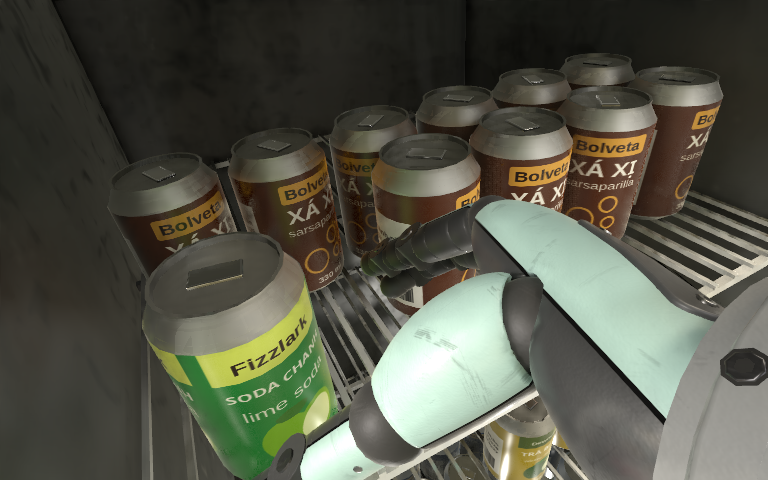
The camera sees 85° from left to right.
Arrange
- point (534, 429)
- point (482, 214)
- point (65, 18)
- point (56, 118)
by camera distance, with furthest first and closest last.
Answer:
point (65, 18) → point (534, 429) → point (56, 118) → point (482, 214)

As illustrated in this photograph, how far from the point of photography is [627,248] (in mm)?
76

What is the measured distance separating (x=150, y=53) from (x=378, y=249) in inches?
18.21

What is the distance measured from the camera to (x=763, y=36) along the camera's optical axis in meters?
0.33

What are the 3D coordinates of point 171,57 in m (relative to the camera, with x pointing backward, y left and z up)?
(-0.491, 0.249, 0.214)

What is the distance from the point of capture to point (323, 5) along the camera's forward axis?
53.7cm

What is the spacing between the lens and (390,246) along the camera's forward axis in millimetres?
162

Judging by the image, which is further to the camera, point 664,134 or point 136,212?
point 664,134

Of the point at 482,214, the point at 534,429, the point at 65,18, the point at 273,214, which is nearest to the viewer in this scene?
the point at 482,214

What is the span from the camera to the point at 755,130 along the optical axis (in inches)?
13.90

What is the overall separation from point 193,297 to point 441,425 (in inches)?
4.63

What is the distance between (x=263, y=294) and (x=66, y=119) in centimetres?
29.4

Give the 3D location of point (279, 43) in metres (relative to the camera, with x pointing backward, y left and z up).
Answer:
(-0.535, 0.134, 0.251)

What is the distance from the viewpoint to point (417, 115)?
335mm

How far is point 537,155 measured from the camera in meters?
0.25

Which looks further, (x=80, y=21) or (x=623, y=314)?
(x=80, y=21)

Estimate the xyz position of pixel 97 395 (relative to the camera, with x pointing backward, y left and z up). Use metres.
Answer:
(-0.215, 0.147, -0.080)

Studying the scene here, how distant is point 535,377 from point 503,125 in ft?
0.78

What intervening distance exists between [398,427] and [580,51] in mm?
518

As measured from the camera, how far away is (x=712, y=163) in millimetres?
391

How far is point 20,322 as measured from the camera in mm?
170

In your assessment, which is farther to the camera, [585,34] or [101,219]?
[585,34]

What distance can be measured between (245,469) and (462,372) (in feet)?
0.55
